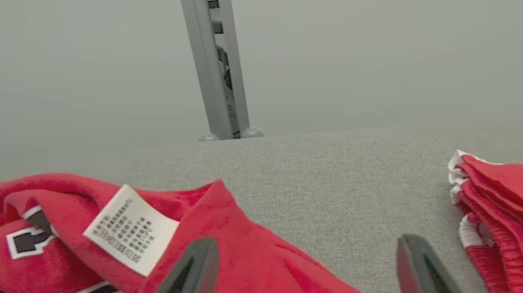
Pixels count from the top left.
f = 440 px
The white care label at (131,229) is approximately 3 cm in width.
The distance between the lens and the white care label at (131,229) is 17 cm.
